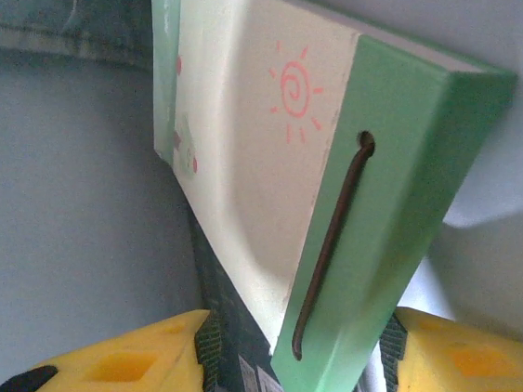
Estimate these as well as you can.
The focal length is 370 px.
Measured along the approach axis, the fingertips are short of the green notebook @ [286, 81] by fourteen millimetres.
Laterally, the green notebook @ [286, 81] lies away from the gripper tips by three millimetres left.
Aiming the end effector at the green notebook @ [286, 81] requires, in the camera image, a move up.
